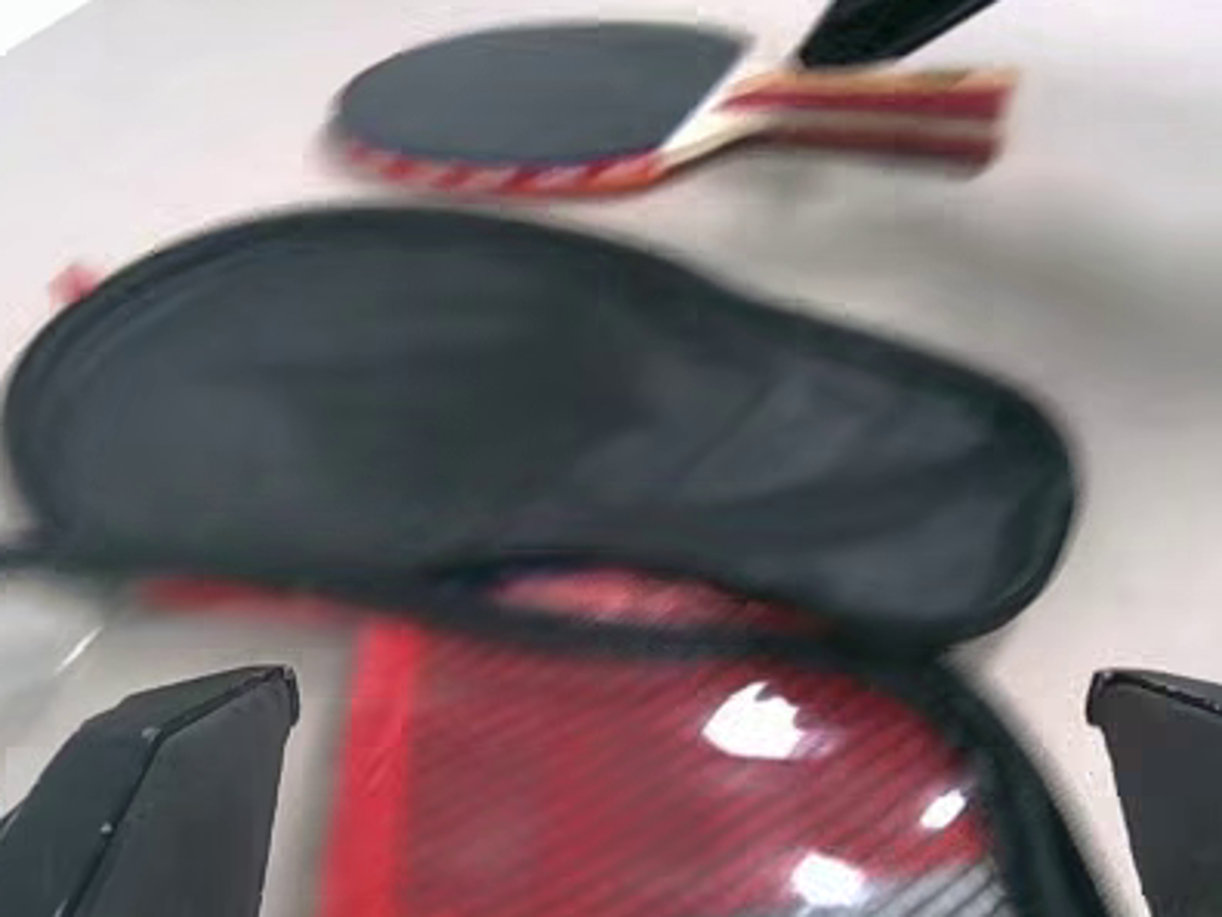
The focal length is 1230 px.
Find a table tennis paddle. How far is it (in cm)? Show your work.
Location: (541, 106)
Edges: (337, 108), (1004, 108)
Apparent size = 1004 − 337 = 667 px
True size ≈ 24.8 cm
Depth = focal length × true size / apparent size = 1230 × 24.8 / 667 = 45.7 cm
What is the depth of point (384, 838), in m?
0.193
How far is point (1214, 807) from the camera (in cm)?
8.6
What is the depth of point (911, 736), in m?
0.217
